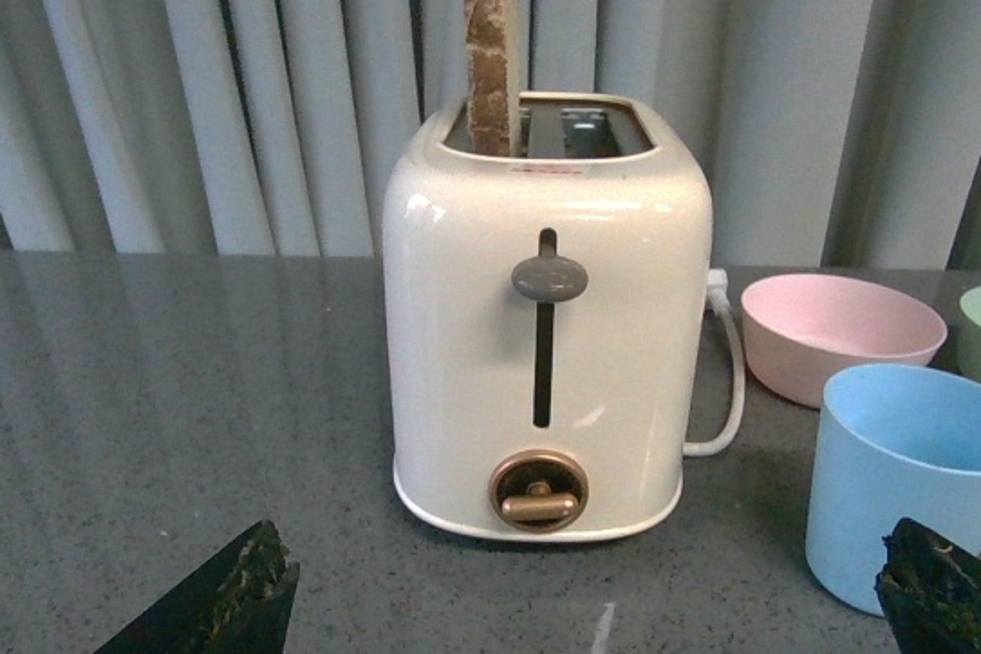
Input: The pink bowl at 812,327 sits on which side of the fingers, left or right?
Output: Right, judging by the image.
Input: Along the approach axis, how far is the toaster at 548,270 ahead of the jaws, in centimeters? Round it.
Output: 13 centimeters forward.
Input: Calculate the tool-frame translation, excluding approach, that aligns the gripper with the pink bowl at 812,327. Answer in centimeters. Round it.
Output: You'd move 20 centimeters right and 14 centimeters down.
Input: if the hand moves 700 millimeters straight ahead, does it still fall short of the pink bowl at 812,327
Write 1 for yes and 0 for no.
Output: 0
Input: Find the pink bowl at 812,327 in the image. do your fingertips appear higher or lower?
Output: In the image, the fingertips appear lower than the pink bowl at 812,327.
